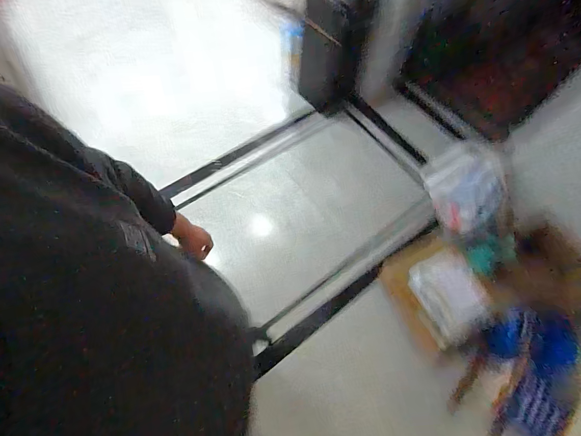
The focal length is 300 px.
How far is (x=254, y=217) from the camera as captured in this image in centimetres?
197.1

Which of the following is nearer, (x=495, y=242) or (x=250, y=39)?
(x=495, y=242)

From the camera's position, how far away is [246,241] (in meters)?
1.974

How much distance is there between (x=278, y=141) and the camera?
1993 millimetres

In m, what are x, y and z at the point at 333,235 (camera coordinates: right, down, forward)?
(0.267, 0.109, 1.879)

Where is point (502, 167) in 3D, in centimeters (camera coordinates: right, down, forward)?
(103.5, -24.8, 148.0)

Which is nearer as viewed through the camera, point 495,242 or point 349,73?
point 495,242

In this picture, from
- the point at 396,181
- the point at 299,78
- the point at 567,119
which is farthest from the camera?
the point at 299,78

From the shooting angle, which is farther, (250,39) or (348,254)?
(250,39)

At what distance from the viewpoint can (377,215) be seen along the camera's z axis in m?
1.842

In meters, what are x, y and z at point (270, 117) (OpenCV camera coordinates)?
(-0.148, -0.737, 2.228)

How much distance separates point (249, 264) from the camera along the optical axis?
6.125 feet

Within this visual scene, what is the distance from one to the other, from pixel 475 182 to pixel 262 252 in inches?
48.46

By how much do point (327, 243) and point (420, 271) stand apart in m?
0.538

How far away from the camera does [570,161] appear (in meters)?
1.321

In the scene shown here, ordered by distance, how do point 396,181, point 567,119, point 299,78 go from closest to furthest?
1. point 567,119
2. point 396,181
3. point 299,78

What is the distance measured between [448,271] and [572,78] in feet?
3.338

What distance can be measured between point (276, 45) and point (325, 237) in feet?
4.300

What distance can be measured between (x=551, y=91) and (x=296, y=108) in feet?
4.611

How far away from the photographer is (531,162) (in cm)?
141.4

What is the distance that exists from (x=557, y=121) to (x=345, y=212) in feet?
3.599

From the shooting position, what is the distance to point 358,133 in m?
2.013

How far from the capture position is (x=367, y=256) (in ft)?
5.649
